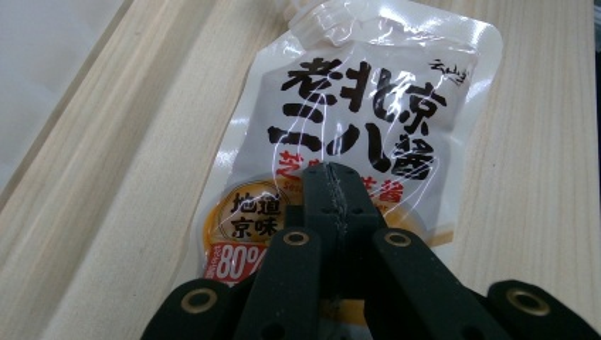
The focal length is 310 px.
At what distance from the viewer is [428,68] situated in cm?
11.1

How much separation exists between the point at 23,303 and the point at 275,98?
0.327 feet

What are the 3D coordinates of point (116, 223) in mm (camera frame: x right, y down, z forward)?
(-62, 18, 103)

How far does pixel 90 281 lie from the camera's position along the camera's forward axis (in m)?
0.097

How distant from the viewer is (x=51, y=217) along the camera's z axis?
0.330 ft

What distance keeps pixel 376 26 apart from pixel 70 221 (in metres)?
0.127

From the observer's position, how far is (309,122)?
0.105m

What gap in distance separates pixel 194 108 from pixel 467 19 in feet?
0.366

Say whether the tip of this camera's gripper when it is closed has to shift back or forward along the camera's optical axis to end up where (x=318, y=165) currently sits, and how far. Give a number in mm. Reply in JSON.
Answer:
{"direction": "back", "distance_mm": 21}

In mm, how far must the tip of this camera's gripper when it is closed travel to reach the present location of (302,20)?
66

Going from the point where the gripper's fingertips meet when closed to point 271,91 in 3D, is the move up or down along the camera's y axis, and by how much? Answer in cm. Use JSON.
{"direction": "up", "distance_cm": 3.3}

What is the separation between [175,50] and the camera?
12.4 centimetres

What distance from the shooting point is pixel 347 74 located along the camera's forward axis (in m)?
0.106

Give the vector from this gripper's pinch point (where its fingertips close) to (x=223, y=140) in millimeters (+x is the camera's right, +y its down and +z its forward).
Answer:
(-38, -18, 0)

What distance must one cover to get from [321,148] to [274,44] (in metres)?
0.055

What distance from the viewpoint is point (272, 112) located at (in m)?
0.098

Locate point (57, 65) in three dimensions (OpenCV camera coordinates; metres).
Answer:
(-0.078, -0.034, 0.098)

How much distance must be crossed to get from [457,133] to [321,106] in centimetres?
5.5

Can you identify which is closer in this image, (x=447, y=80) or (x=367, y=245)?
(x=367, y=245)

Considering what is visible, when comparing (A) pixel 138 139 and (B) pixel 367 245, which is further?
(A) pixel 138 139

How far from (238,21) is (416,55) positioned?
0.246 ft

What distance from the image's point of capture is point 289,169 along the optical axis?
0.308 feet

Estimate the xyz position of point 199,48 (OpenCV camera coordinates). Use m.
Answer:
(-0.042, -0.050, 0.126)

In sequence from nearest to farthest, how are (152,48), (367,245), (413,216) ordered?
(367,245) < (413,216) < (152,48)

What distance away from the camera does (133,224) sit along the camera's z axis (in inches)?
4.08

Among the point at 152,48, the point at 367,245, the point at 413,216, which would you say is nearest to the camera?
the point at 367,245
